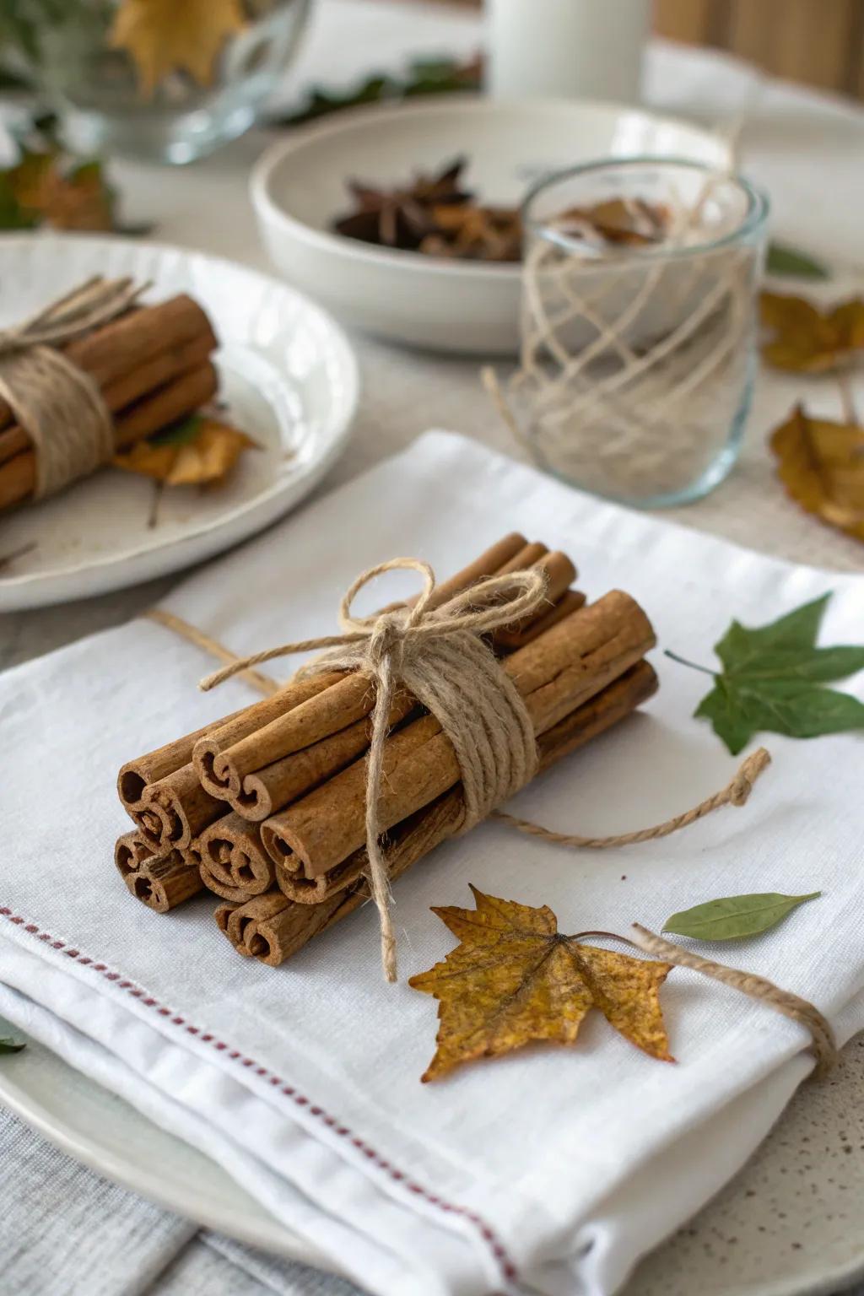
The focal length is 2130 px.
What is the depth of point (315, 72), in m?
0.827
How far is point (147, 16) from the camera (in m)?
0.639
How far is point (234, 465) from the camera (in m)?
0.542
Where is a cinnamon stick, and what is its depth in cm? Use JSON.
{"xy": [418, 832], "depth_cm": 41.1}
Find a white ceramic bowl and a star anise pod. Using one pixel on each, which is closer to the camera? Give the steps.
White ceramic bowl: pixel (430, 145), depth ≈ 69.9 cm
Star anise pod: pixel (402, 209), depth ≈ 62.0 cm
Comparison: 62.0 < 69.9
Closer to the camera: star anise pod
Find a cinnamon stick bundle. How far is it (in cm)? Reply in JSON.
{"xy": [312, 766], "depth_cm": 40.1}
